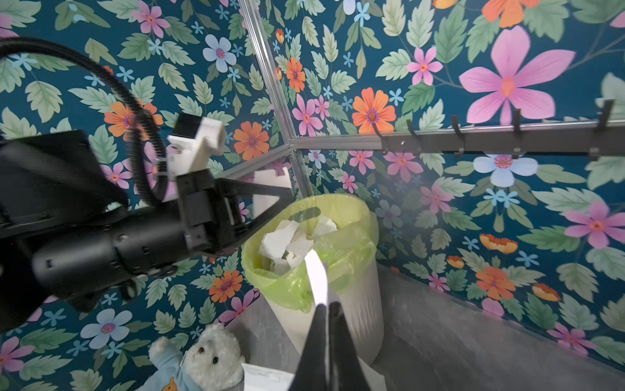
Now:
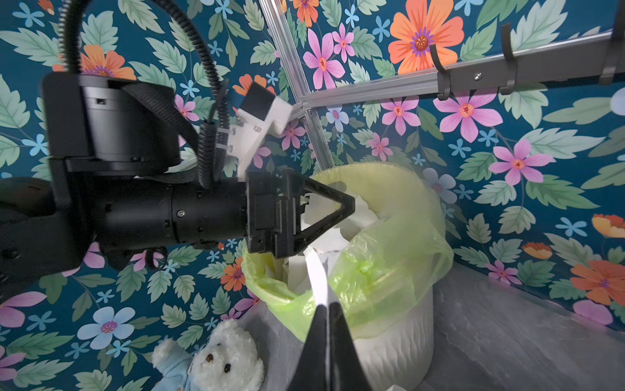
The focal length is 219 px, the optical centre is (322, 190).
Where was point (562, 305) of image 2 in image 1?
[475, 304]
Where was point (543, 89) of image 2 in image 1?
[441, 153]
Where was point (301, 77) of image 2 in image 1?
[289, 125]
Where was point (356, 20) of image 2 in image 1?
[331, 95]
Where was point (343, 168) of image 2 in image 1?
[318, 196]
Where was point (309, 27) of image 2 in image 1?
[297, 92]
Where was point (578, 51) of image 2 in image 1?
[447, 137]
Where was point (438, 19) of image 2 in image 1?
[381, 104]
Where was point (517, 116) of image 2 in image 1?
[430, 168]
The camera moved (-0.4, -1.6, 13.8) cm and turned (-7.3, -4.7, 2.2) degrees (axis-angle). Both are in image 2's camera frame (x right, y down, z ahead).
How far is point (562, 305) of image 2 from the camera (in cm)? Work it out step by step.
Same point in image 1: (475, 304)
Lens distortion: small, but non-square pixels can throw off triangulation
Depth by eye ≈ 39.2 cm
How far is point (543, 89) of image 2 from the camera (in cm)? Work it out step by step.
Same point in image 1: (441, 153)
Lens distortion: small
Corrected for the turn = (441, 153) rotated by (7.3, 4.7, -2.2) degrees = (468, 115)
Shift in x = 468 - 543 = -75 px
Pixels from centre = 468 - 322 = 146 px
Depth = (focal length × move right - pixels from centre × move ahead) / shift = (219 × (-0.4) - 146 × 13.8) / (-75) = (-87.6 - 2014.8) / (-75) = -2102.4 / (-75) = 28.0 cm
